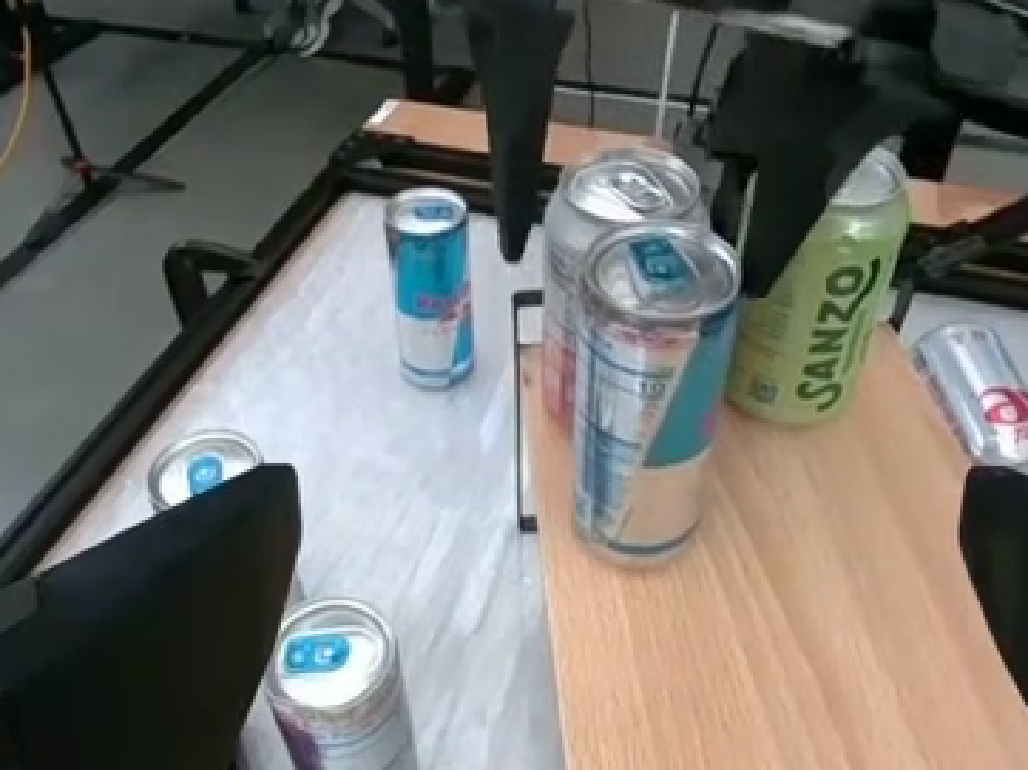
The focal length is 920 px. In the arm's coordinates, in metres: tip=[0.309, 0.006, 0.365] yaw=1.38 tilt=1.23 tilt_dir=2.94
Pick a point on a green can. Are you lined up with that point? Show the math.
Green can: at (805, 328)
Going straight down, the gripper lands: below the picture
Gap right in the picture ≈ 0.104 m
Gap up in the picture ≈ 0.225 m
Picture right, in the arm's axes = (cos(yaw), sin(yaw)) = (cos(1.38), sin(1.38)) = (0.190, 0.982)
Picture up, in the arm's axes = (-sin(yaw), cos(yaw)) = (-0.982, 0.190)
Move = gap right · picture right + gap up · picture up = 0.104 · (0.190, 0.982) + 0.225 · (-0.982, 0.190) = (-0.201, 0.145) m
Goal = tip + move = (0.309, 0.006) + (-0.201, 0.145) = (0.108, 0.151) m
Length of the move = √((-0.201)² + 0.145²) = 0.248 m
Lined up (within 0.02 m)? 0.248 ≥ 0.02, so no
